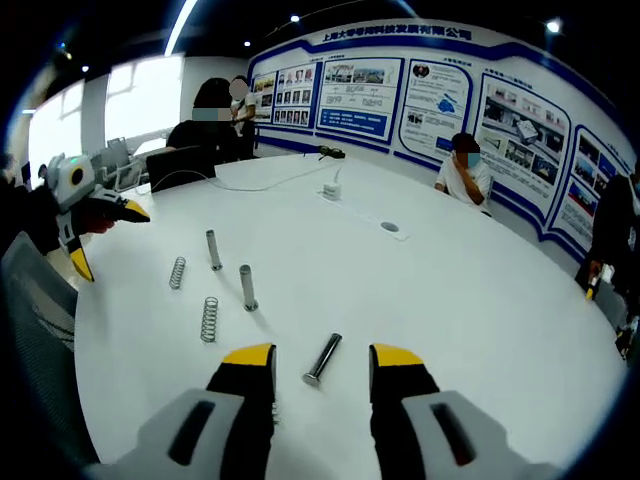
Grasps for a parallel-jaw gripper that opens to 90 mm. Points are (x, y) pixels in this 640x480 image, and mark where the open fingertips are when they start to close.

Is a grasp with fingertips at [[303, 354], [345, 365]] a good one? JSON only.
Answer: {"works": true}

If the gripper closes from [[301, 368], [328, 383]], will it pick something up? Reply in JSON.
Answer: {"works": true}

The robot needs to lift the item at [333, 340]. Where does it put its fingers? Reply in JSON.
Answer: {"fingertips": [[310, 351], [339, 367]]}

